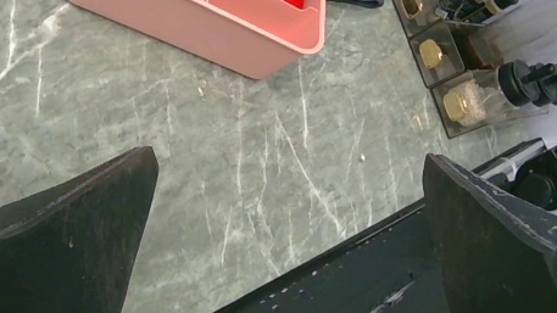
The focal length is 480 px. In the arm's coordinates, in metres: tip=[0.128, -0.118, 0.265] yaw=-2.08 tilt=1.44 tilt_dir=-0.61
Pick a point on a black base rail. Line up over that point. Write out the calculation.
Black base rail: at (322, 298)
Where the gripper would land: (65, 274)
Offset right in the image ~ 0.224 m
Offset up in the image ~ 0.006 m, after correcting for the viewing angle (in raw pixels, the point is below the landing spot)
Image right, in the arm's axes = (cos(yaw), sin(yaw)) = (cos(-2.08), sin(-2.08)) = (-0.487, -0.873)
Image up, in the arm's axes = (-sin(yaw), cos(yaw)) = (0.873, -0.487)
Move = offset right * image right + offset up * image up = 0.224 * (-0.487, -0.873) + 0.006 * (0.873, -0.487) = (-0.104, -0.198) m
New position = tip + move = (0.128, -0.118) + (-0.104, -0.198) = (0.024, -0.316) m
Distance to move = sqrt((-0.104)**2 + (-0.198)**2) = 0.224 m
Lined up to begin with (within 0.02 m)? 0.224 >= 0.02, so no
